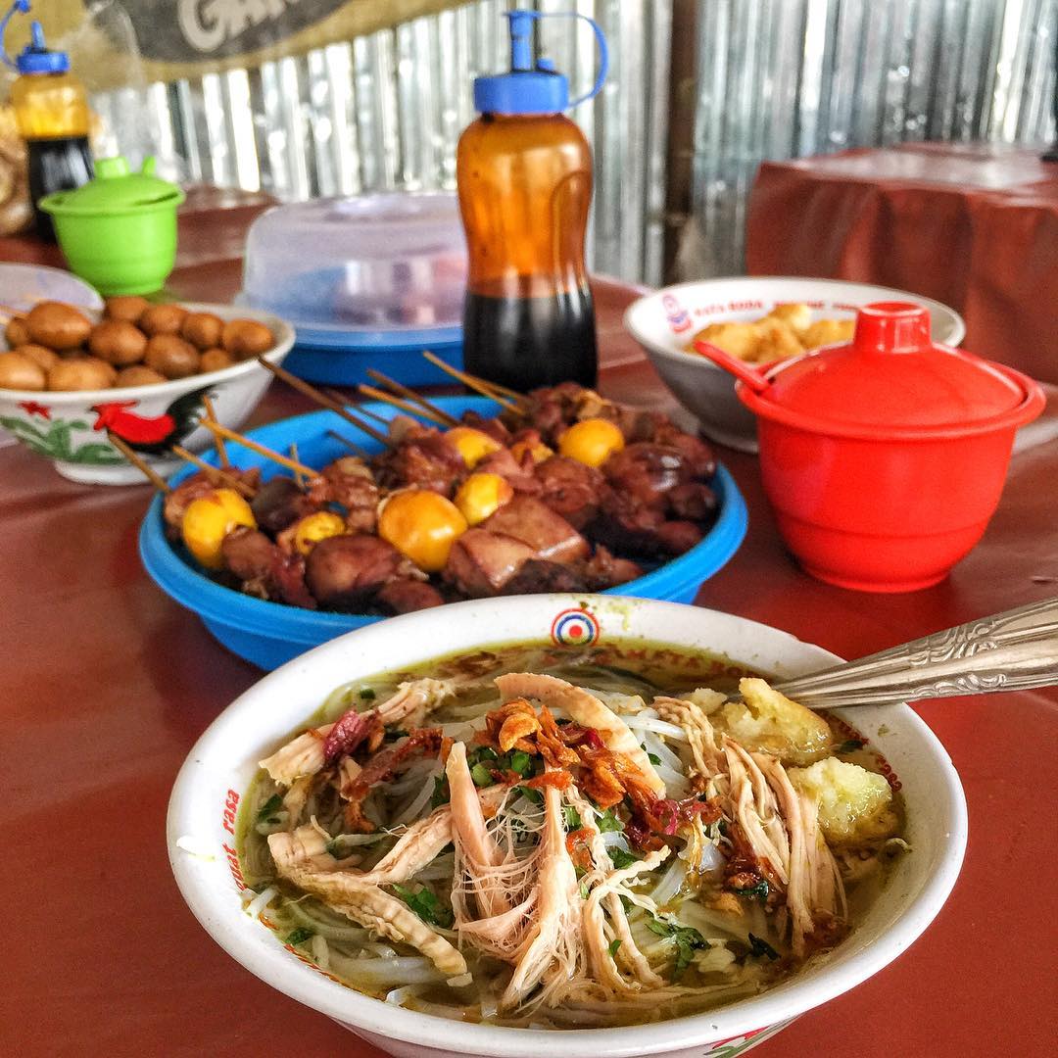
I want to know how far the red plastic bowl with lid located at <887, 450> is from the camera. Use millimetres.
576

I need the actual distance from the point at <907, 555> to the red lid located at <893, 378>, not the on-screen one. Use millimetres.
70

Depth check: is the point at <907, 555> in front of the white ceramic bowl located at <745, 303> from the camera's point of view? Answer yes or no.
Yes.

